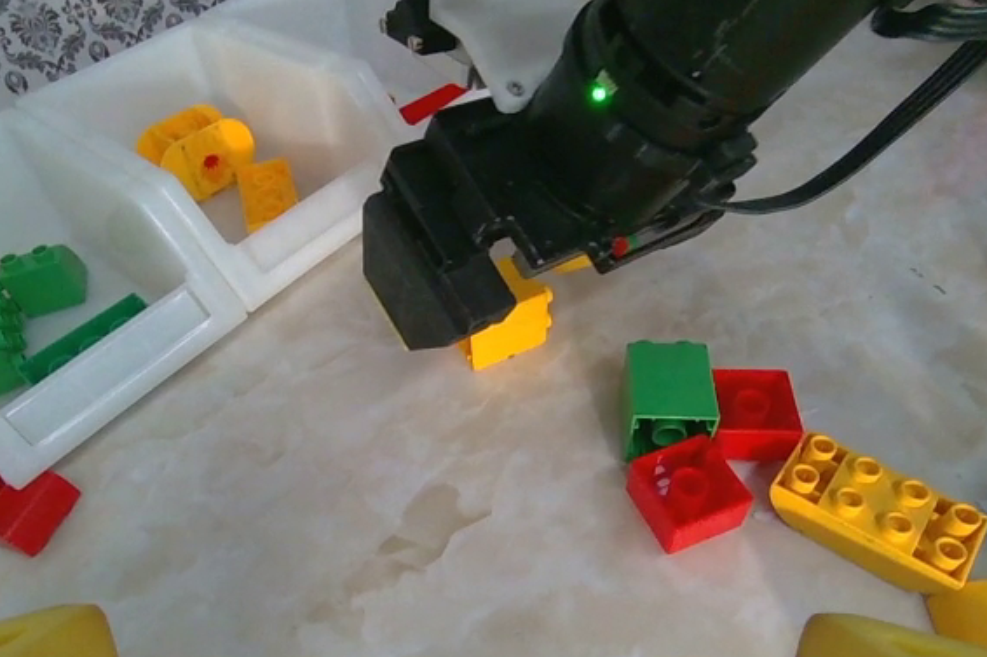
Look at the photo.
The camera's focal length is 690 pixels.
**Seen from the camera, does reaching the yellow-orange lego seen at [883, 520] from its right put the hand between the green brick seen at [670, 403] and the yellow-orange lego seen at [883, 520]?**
no

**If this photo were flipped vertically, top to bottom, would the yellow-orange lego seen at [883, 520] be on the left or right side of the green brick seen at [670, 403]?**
right

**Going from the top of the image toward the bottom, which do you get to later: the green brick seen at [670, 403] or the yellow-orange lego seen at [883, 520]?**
the yellow-orange lego

